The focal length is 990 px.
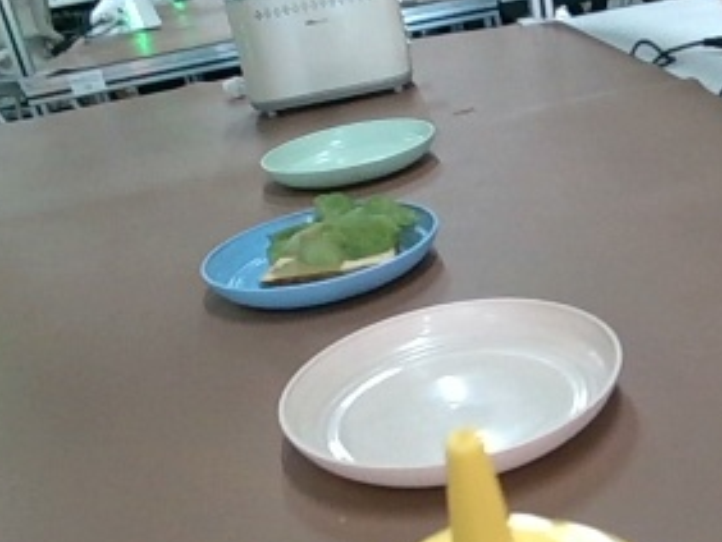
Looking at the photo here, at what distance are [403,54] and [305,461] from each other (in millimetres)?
1077

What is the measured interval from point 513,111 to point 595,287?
59.8 centimetres

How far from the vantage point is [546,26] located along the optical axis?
1852mm

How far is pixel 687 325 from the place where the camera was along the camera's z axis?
23.98 inches

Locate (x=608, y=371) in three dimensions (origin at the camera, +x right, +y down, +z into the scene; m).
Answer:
(0.138, 0.056, 0.537)

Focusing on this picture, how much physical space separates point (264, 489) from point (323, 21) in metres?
1.045

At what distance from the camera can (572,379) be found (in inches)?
21.97

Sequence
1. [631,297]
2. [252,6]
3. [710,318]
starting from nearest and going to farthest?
[710,318] → [631,297] → [252,6]

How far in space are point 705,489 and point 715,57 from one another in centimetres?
105.5

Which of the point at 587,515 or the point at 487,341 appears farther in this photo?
the point at 487,341

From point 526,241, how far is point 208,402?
0.985ft

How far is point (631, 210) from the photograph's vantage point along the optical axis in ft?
2.728

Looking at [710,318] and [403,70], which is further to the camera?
[403,70]

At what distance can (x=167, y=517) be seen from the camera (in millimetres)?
536

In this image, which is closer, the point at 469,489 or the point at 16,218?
the point at 469,489

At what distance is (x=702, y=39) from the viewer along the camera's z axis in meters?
1.495

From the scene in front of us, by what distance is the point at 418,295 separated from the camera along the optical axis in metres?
0.751

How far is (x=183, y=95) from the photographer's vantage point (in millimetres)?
1883

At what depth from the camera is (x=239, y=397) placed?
655 millimetres

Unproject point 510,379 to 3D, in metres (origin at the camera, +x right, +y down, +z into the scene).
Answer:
(0.089, 0.065, 0.580)

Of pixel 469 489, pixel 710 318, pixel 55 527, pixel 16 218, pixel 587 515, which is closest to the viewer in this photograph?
pixel 469 489

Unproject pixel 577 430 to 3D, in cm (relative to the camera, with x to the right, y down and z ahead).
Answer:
(11.1, 8.2, 49.4)

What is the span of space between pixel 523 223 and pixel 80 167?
2.633ft
